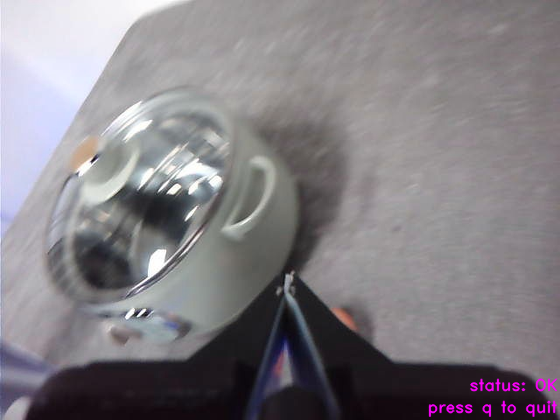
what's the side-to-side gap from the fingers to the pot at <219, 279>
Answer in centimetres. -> Left: 6 centimetres.
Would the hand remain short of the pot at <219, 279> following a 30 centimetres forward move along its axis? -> No.
